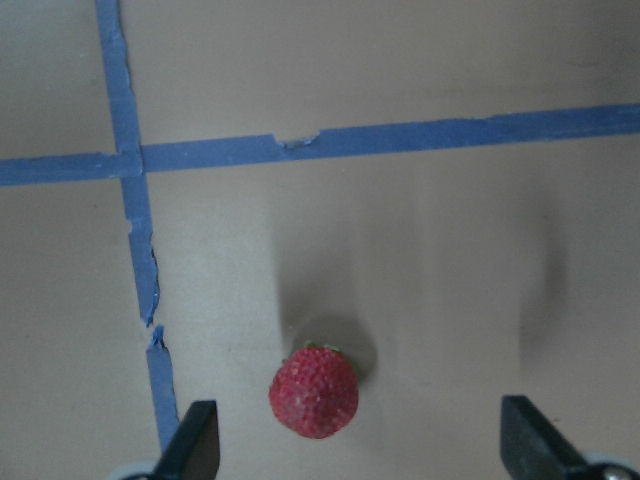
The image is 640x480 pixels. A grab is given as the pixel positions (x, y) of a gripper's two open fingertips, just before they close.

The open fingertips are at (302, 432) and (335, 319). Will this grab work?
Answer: Yes

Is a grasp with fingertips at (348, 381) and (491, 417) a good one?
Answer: No

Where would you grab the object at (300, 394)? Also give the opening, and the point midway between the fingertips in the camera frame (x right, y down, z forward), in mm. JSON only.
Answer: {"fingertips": [[247, 361], [388, 393]], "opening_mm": 53, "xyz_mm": [-1, 50, 172]}

